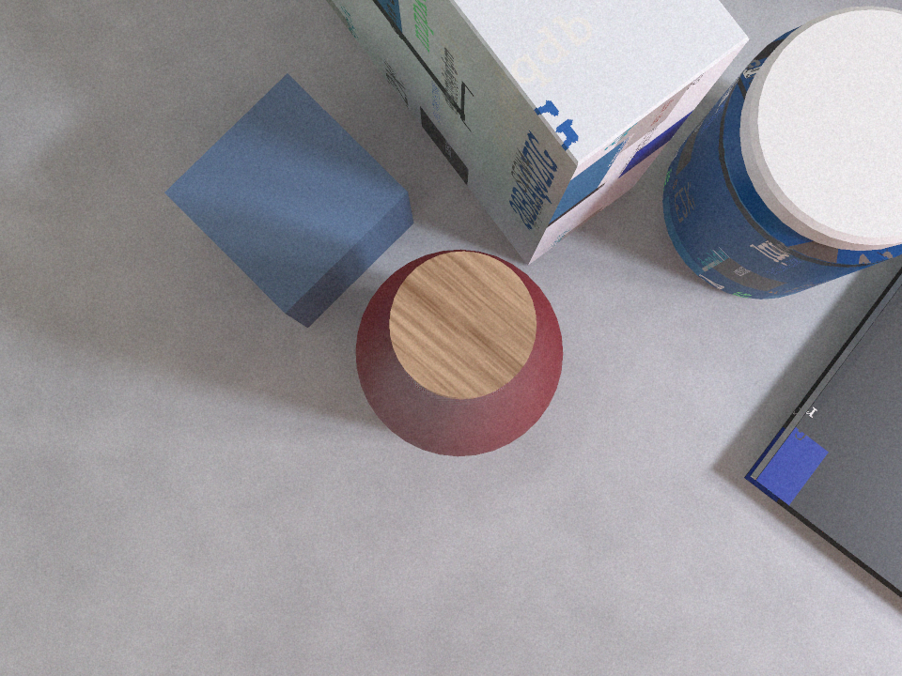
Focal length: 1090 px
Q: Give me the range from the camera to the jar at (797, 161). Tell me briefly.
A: Estimated at 12.9 inches.
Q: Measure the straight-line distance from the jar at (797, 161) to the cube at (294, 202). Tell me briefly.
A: Looks like 6.9 inches.
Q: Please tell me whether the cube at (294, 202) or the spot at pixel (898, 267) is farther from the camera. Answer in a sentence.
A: The spot at pixel (898, 267) lies farther out.
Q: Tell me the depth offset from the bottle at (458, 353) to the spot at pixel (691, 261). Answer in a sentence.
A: The spot at pixel (691, 261) is 8.6 inches farther back.
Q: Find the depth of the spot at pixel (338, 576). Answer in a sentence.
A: The depth is 17.5 inches.
